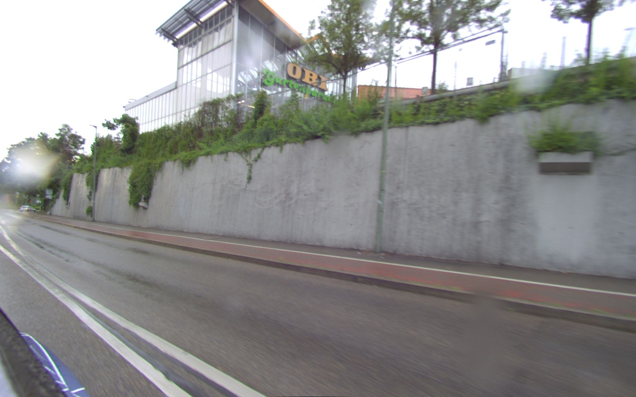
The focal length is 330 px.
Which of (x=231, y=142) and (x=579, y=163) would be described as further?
(x=231, y=142)

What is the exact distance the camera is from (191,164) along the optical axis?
17.0 m

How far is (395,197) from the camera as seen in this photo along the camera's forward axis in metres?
8.91

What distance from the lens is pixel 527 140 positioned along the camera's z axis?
7.01 m

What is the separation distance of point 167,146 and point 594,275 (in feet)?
72.7

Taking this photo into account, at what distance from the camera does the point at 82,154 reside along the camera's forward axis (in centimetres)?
4548

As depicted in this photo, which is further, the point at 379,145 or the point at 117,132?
the point at 117,132

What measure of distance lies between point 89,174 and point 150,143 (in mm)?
13225

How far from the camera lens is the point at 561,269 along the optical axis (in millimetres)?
6341

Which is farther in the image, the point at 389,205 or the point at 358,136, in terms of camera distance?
the point at 358,136

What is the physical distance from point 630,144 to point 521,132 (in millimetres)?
1734

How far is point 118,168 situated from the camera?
2658 centimetres

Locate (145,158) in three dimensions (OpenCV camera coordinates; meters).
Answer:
(-12.00, -2.67, 23.66)

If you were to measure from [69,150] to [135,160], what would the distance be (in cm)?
2756

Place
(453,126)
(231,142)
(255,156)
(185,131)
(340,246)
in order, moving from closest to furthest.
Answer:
1. (453,126)
2. (340,246)
3. (255,156)
4. (231,142)
5. (185,131)

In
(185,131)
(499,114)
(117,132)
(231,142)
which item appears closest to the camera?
(499,114)

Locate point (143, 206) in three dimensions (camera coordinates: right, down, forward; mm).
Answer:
(-10374, 552, 20251)

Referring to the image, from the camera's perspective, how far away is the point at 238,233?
13.6 m

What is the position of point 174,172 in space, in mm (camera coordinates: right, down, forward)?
(-7679, -1353, 18314)

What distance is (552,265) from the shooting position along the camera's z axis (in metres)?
6.46

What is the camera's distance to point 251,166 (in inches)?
530

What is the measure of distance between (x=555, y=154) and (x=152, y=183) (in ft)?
65.9

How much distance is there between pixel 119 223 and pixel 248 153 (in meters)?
15.7
